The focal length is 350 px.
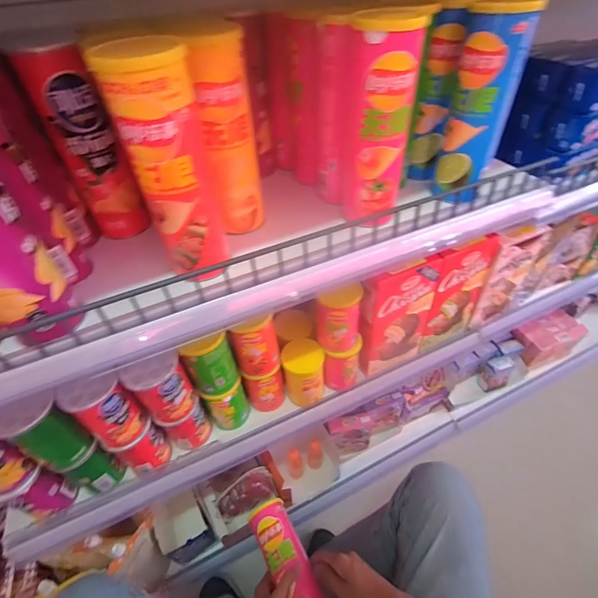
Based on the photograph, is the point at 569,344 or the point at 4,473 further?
the point at 569,344

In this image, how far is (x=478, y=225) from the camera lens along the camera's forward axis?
1.670ft

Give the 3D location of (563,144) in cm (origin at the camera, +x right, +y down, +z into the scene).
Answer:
(40.9, -24.0, 53.7)

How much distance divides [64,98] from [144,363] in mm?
298

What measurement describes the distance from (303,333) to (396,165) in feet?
1.220

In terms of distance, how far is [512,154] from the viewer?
60.1 cm

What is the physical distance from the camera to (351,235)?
0.408 metres

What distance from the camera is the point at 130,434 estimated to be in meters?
0.478

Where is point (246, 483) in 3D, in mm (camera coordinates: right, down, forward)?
(-109, 380, 714)

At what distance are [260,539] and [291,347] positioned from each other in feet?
1.125

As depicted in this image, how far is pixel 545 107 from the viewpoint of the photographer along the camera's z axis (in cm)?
55.2

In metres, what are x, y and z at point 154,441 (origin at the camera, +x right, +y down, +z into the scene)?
(-0.218, 0.216, 0.526)

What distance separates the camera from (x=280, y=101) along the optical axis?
507mm

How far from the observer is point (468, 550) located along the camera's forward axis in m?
0.519

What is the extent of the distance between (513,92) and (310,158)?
25.0cm

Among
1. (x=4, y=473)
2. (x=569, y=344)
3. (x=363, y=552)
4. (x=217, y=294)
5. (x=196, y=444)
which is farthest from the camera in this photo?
(x=569, y=344)

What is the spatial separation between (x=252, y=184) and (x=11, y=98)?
0.245 metres

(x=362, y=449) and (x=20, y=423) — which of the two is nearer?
(x=20, y=423)

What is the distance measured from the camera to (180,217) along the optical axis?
1.086 feet

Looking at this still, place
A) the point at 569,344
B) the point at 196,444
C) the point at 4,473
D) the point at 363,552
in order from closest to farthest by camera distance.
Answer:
1. the point at 4,473
2. the point at 196,444
3. the point at 363,552
4. the point at 569,344

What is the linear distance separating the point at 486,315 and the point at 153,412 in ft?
2.088

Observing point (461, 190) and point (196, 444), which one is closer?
point (461, 190)

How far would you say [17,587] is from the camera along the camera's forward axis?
2.061ft
